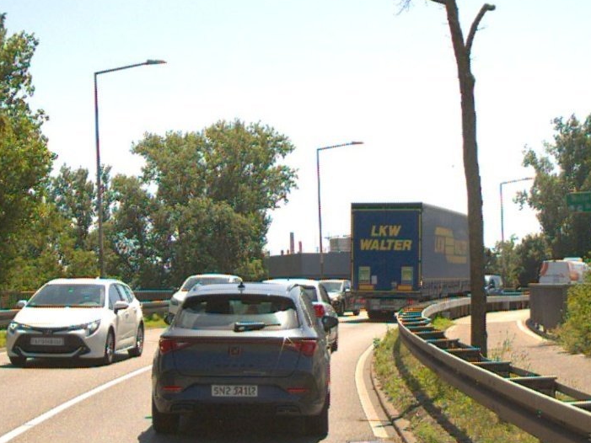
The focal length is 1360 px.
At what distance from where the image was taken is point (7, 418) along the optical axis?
14.5 metres

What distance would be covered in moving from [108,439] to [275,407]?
1.65m

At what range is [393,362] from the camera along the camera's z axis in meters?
20.9

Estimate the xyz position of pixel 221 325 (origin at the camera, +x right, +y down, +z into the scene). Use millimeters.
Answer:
(-682, 911, 12400)

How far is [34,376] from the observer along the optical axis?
20408mm

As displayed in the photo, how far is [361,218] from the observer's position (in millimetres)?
48726

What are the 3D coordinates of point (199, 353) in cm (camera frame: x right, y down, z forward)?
(-88, 114, 1231)

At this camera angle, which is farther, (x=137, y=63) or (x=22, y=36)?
(x=137, y=63)

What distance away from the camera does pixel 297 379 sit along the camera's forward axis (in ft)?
40.1

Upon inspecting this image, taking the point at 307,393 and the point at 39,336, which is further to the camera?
the point at 39,336

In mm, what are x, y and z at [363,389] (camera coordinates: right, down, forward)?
(904, 2128, 18106)

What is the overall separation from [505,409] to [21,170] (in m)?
29.2

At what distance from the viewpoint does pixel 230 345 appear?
12243 millimetres

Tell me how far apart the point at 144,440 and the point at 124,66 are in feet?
119

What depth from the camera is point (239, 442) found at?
12.5 m

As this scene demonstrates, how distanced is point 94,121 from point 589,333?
2896 centimetres

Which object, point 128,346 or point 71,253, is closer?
point 128,346

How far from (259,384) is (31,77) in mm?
30049

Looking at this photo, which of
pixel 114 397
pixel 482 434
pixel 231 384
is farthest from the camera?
pixel 114 397

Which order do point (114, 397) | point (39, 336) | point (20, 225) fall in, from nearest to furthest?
point (114, 397) → point (39, 336) → point (20, 225)

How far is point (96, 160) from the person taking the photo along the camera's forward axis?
1891 inches

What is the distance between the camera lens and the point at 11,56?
4031 cm

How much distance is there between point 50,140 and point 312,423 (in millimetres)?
28656
